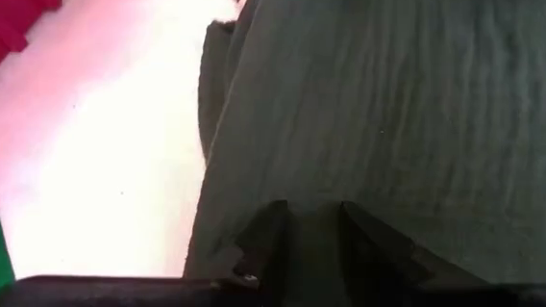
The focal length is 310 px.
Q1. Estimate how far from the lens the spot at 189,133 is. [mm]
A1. 162 millimeters

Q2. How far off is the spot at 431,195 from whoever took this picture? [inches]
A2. 4.6 inches

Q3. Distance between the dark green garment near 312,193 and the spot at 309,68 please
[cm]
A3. 5.3 centimeters

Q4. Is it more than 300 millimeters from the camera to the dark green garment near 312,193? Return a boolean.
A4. false

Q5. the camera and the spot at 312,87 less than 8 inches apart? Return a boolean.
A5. true

